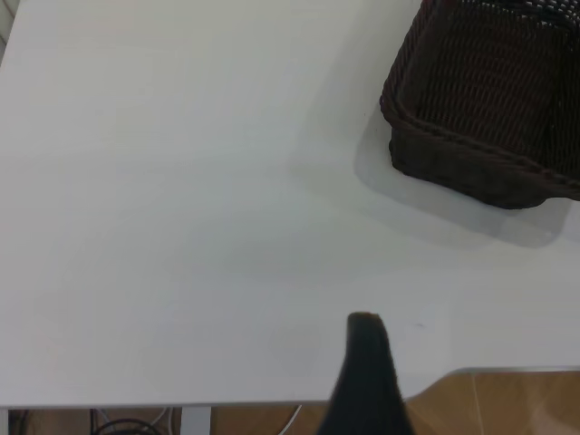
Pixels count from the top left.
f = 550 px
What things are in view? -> A dark woven basket, a white tabletop, a blurry dark gripper part, some cables and a brown floor are in view.
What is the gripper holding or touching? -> The gripper doesn't appear to be holding or touching anything.
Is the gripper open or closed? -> It's unclear, as only one blurry dark part of the gripper can be seen.
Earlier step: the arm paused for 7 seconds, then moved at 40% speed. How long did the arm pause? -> The arm paused for 7 seconds.
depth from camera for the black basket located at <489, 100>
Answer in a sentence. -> The photo places the black basket located at <489, 100> at a depth of 58 cm.
